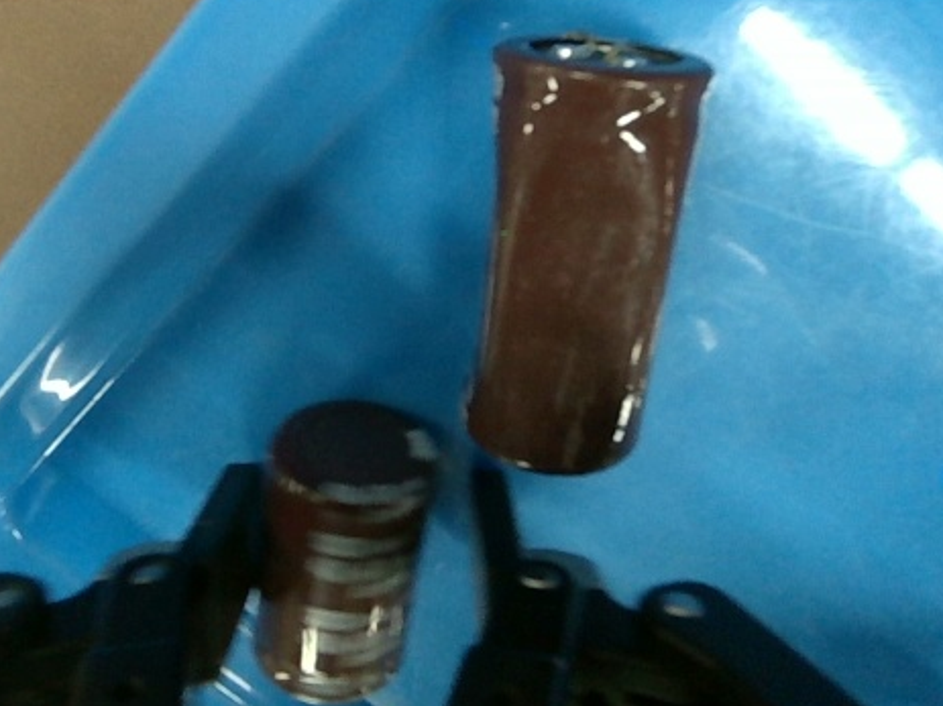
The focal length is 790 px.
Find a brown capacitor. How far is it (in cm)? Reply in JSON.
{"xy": [595, 112], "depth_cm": 9.6}
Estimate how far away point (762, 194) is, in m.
0.13
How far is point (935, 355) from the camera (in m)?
0.13
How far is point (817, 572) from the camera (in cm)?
15.3
